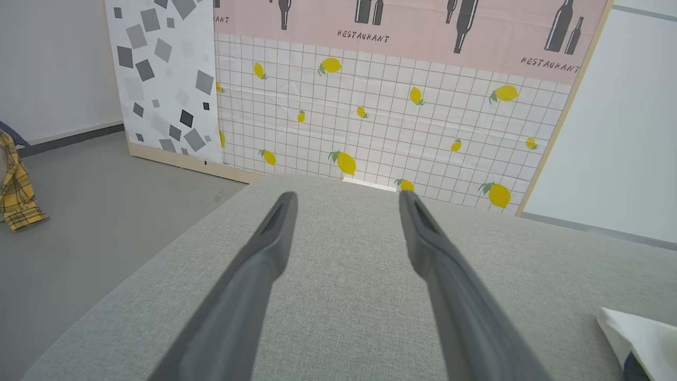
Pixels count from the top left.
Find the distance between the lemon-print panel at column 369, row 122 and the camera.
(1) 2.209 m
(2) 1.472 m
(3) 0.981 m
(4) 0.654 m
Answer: (3)
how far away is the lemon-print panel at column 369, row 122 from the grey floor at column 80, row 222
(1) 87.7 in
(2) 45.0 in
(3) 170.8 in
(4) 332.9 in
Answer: (2)
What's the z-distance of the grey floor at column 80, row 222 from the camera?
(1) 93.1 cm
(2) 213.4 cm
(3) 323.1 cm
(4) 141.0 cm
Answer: (1)
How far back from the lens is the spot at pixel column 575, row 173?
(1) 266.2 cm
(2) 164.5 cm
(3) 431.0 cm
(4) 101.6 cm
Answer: (4)
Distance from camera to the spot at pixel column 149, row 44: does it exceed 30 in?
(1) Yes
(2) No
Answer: (1)
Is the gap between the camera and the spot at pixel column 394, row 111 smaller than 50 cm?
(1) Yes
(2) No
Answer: (2)
